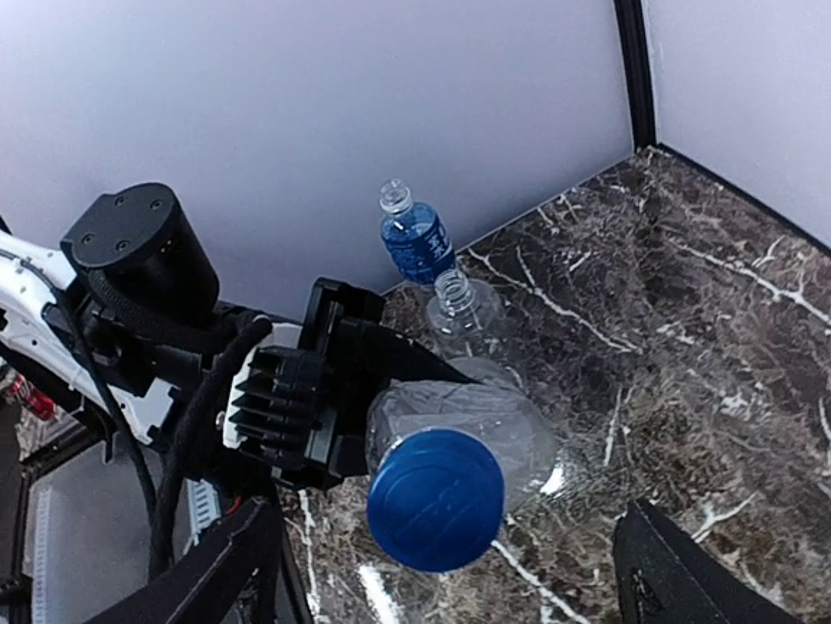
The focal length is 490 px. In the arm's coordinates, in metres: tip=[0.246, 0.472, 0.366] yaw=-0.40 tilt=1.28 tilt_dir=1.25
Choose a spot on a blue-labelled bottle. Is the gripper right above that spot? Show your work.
Blue-labelled bottle: pixel (419, 241)
Going straight down, the gripper lands at: (457, 537)
Error right in the picture: about -0.084 m
Error up in the picture: about 0.350 m
Picture right, in the arm's axes = (cos(yaw), sin(yaw)) = (cos(-0.40), sin(-0.40)) = (0.921, -0.389)
Picture up, in the arm's axes = (-sin(yaw), cos(yaw)) = (0.389, 0.921)
Move = error right * picture right + error up * picture up = -0.084 * (0.921, -0.389) + 0.350 * (0.389, 0.921) = (0.059, 0.355) m
New position = tip + move = (0.246, 0.472) + (0.059, 0.355) = (0.305, 0.827) m
Length of the move = sqrt(0.059^2 + 0.355^2) = 0.360 m
Lined up (within 0.02 m)? 0.360 >= 0.02, so no
